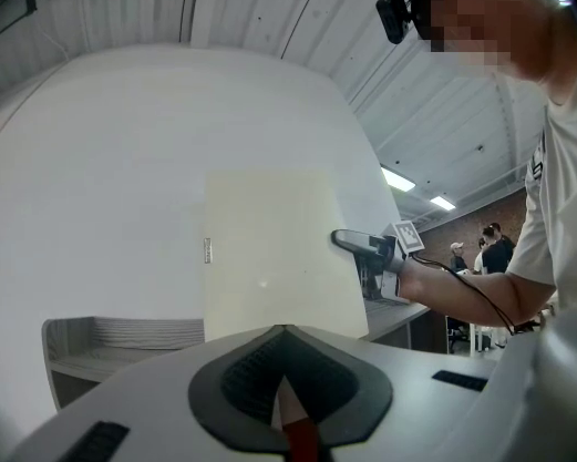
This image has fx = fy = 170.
Check whether the distance from the camera to the box near 276,257 exceeds 350 millimetres. Return a boolean.

False

Camera distance of point 372,123?

~1580 millimetres.

Seen from the camera, which is farther off, point 155,186 or point 308,303?

Point 155,186.

From point 259,122, how far is the box near 276,257?

~523 millimetres.

Give me the range from the camera to point 235,298.

~207 millimetres.

What depth does the camera see point 142,286 at?

~247 millimetres.

Camera-to-point 296,121 range?

~617 millimetres.

